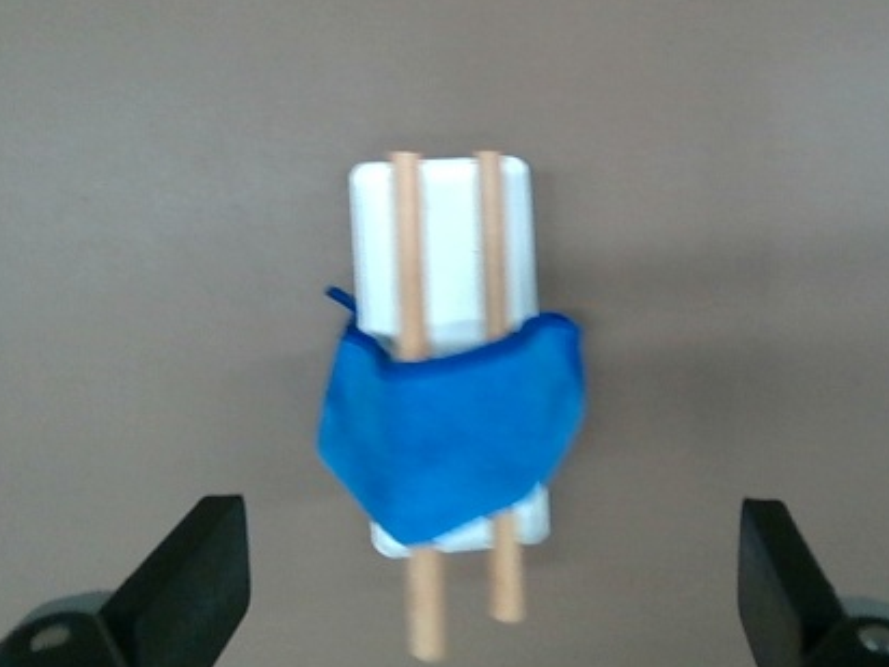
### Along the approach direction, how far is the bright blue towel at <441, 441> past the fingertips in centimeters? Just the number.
22.7

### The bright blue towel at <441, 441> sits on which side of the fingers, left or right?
left

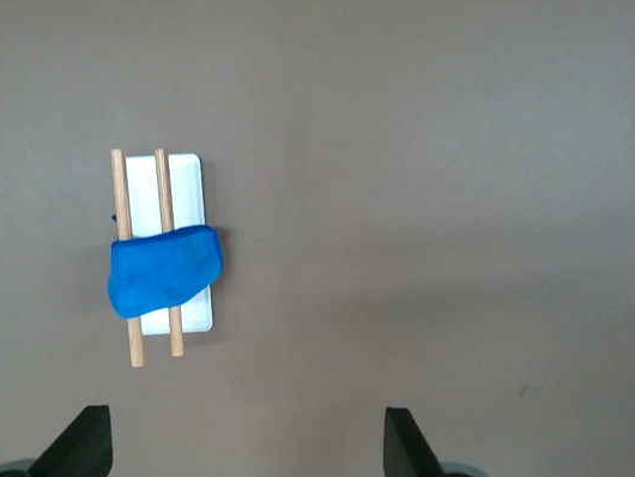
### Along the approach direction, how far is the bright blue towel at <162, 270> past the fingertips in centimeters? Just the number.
36.5

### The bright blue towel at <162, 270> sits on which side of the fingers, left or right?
left

